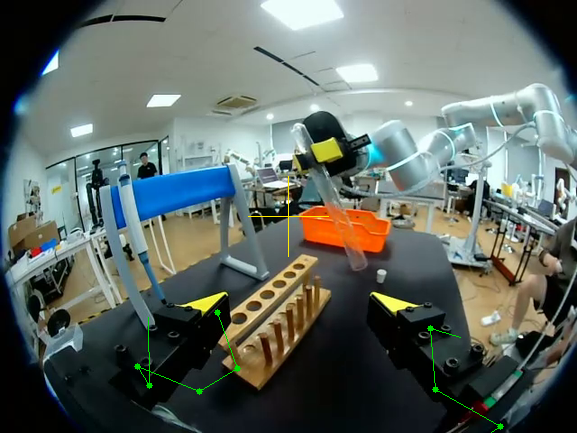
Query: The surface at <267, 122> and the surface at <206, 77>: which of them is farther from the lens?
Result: surface at <267, 122>
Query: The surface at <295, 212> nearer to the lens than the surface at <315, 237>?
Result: No.
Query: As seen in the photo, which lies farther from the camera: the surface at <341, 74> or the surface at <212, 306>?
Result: surface at <341, 74>
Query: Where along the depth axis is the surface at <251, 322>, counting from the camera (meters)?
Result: 0.21
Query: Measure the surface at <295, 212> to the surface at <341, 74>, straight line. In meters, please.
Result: 2.48
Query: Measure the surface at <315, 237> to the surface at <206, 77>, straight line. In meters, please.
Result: 3.17
